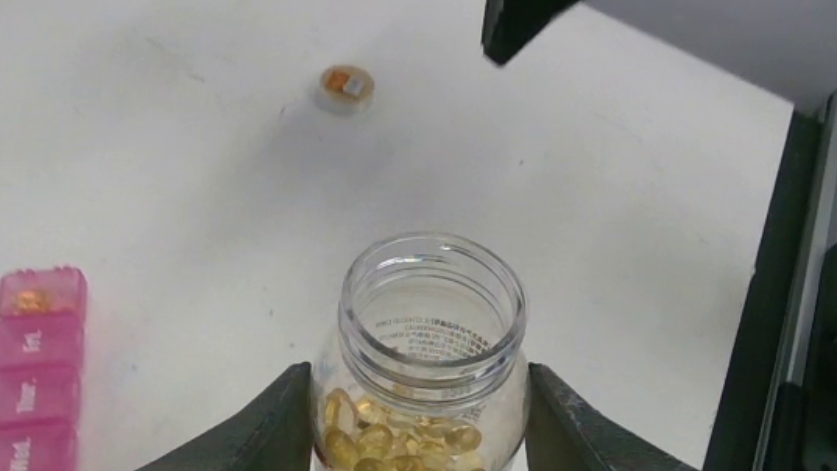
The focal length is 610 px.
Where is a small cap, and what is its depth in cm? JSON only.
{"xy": [343, 84], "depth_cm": 43.4}
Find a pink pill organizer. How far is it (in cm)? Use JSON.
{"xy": [22, 467], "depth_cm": 26.6}
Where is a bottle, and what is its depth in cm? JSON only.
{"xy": [420, 378], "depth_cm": 11.5}
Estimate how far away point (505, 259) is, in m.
0.397
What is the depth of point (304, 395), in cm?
13.0
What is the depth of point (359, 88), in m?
0.434
